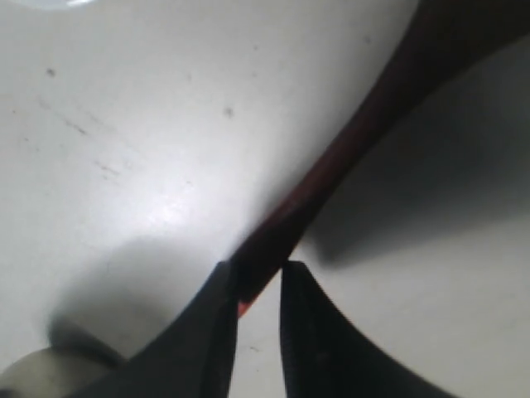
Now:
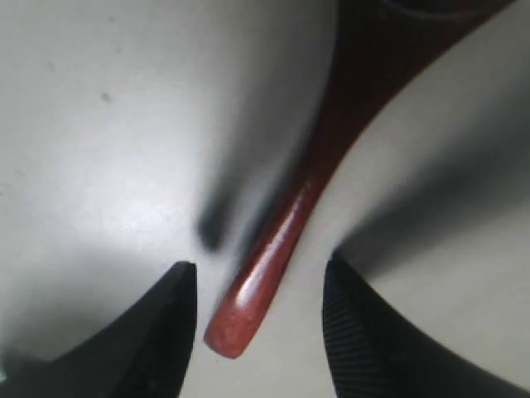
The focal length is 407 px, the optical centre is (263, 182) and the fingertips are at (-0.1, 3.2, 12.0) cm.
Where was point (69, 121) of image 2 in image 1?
[188, 127]
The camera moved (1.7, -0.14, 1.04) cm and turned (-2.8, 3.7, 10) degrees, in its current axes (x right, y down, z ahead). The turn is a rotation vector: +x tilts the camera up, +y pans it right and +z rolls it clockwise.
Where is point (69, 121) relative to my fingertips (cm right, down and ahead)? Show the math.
Same point in image 1: (188, 127)
Lens distortion: small
With the camera's turn undone = (188, 127) rotated by (2.8, -3.7, -10) degrees = (150, 122)
Disparity in x = 150 − 69 = 81 px
Pixels from centre = 150 − 263 = -113 px
Depth = (focal length × move right − pixels from centre × move ahead) / disparity = (407 × 1.7 − (-113) × 1.04) / 81 = (691.9 − (-117.52)) / 81 = 809.42 / 81 = 10.0 cm
Right of the camera = (x − centre x) × depth / focal length = (69 − 263) × 10.0 / 407 = -4.8 cm
Down from the camera = (y − centre y) × depth / focal length = (121 − 182) × 10.0 / 407 = -1.5 cm
From the fingertips = (right, down, depth) − fingertips = (-4.8, -1.5, 10.0) − (-0.1, 3.2, 12.0) = (-4.7, -4.7, -2.0) cm
Would closing now pinch that exact spot? no
